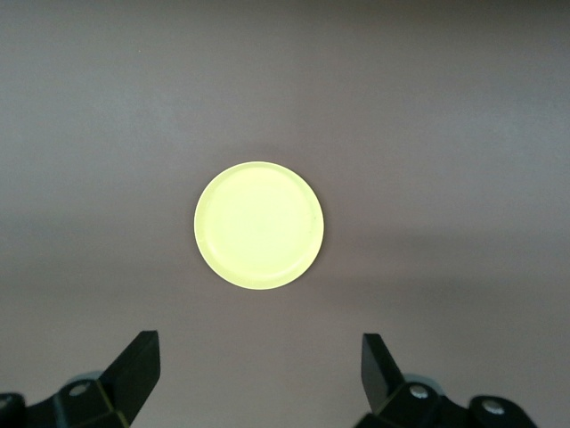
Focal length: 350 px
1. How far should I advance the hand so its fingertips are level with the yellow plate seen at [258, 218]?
about 0.348 meters
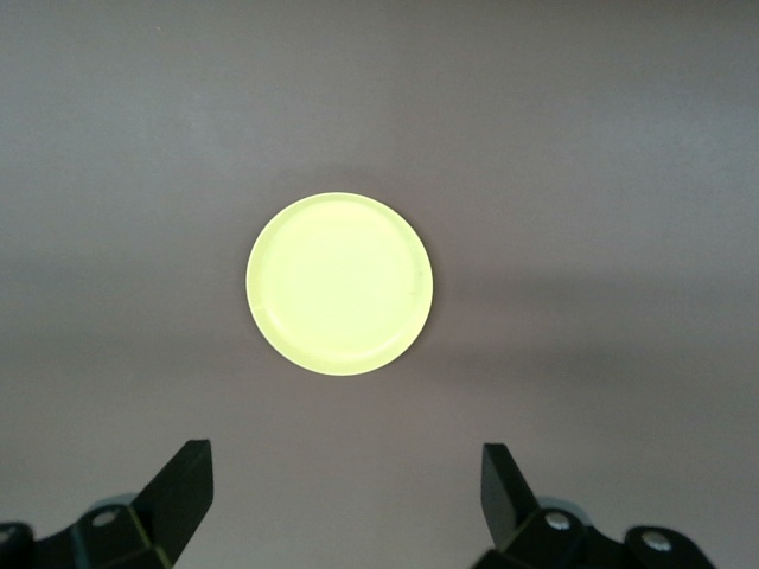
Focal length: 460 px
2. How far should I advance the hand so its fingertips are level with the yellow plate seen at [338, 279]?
about 0.313 meters
